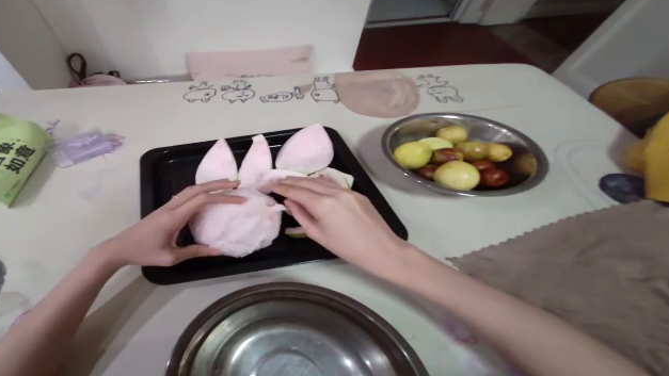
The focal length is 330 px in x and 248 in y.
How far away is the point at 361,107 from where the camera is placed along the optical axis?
0.67 meters

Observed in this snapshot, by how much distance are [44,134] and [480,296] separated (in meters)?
0.69

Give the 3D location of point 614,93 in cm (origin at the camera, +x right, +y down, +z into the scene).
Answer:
(48.5, -23.5, 78.7)

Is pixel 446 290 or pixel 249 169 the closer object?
pixel 446 290

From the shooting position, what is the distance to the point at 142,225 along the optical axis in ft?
1.04

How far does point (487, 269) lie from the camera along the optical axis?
1.580ft

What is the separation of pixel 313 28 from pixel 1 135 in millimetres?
985

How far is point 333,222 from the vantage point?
1.060 ft

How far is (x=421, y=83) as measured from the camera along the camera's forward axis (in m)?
0.74

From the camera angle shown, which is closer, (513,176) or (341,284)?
(341,284)

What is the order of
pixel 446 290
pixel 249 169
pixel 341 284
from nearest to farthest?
pixel 446 290, pixel 341 284, pixel 249 169

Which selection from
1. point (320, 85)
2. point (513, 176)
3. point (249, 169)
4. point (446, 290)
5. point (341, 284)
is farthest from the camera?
point (320, 85)

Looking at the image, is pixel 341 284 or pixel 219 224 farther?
pixel 341 284

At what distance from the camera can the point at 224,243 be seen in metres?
0.36

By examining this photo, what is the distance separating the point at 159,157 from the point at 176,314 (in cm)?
28.8

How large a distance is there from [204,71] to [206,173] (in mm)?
804

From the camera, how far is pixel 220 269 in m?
0.39

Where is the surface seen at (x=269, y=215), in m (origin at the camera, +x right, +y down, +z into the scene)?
(-0.072, 0.042, 0.370)

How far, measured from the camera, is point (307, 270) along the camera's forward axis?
42.7 centimetres

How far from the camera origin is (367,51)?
2546mm

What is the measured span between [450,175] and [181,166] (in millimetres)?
378

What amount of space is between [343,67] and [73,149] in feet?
3.30

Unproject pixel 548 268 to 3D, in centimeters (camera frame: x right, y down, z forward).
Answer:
(23.2, 12.1, 49.7)
